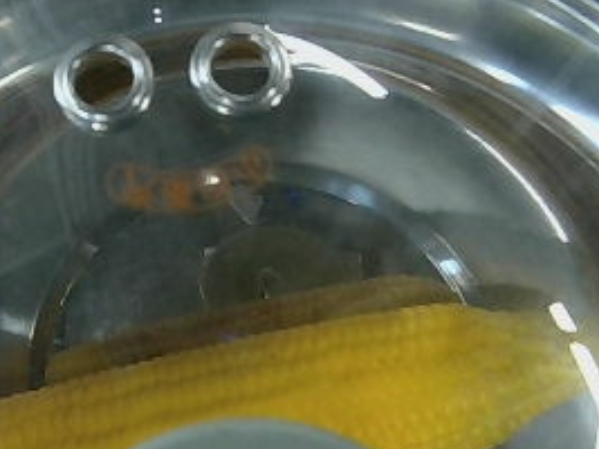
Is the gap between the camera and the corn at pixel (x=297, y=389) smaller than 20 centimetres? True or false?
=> False.
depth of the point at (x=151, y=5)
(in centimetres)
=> Approximately 20.9 centimetres.
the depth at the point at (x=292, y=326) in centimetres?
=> Depth: 26.8 centimetres.
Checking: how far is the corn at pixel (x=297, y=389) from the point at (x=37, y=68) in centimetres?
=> I get 9.6 centimetres.
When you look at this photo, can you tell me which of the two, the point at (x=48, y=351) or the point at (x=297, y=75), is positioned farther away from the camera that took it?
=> That's the point at (x=48, y=351).
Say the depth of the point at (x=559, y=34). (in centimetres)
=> It's roughly 19.7 centimetres from the lens.
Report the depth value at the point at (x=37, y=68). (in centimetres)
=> Looks like 21.4 centimetres.
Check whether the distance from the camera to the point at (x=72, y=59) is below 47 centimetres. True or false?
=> True.
